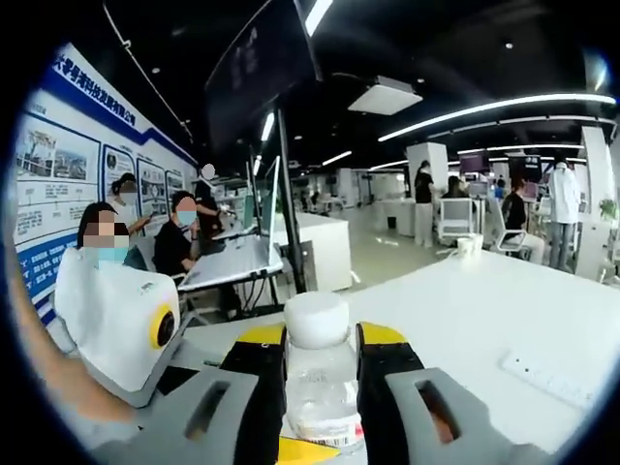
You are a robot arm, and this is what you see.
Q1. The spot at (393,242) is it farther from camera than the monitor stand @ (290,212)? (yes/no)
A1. yes

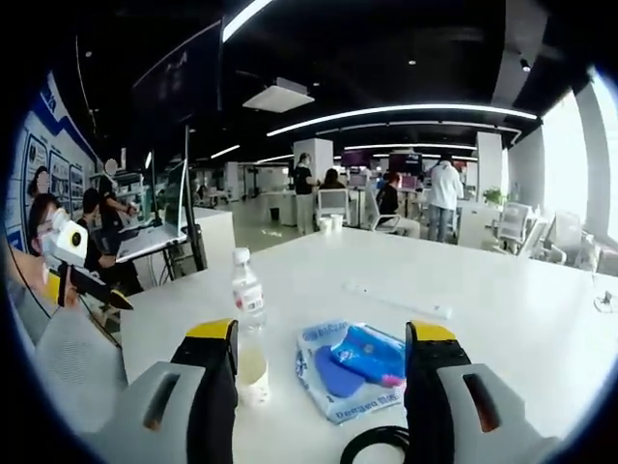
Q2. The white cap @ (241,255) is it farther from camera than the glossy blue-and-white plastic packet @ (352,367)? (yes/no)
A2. yes

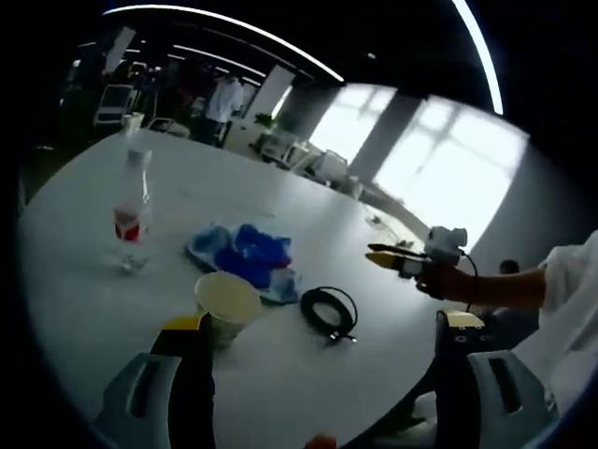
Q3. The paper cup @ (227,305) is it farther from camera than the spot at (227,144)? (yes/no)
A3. no

